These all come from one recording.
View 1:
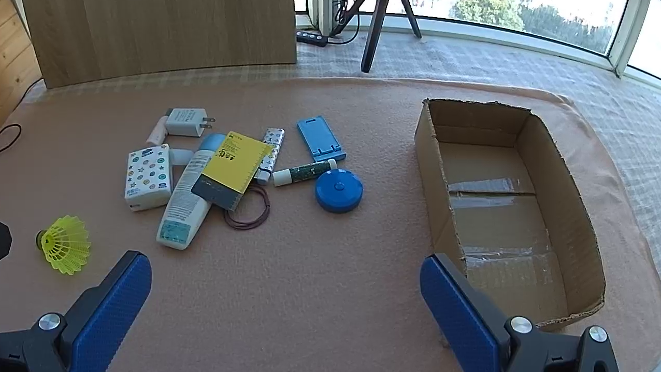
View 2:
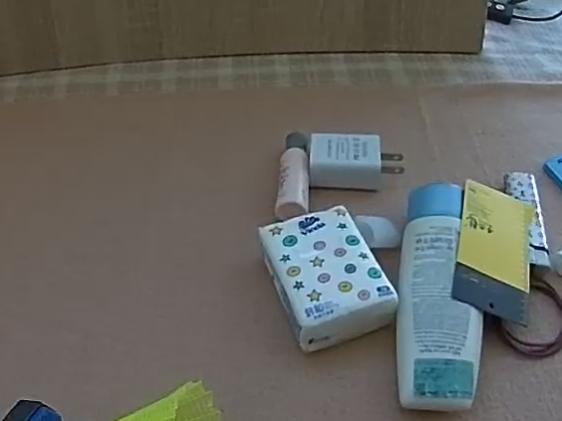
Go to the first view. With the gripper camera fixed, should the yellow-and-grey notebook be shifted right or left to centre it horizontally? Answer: right
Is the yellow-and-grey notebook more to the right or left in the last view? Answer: right
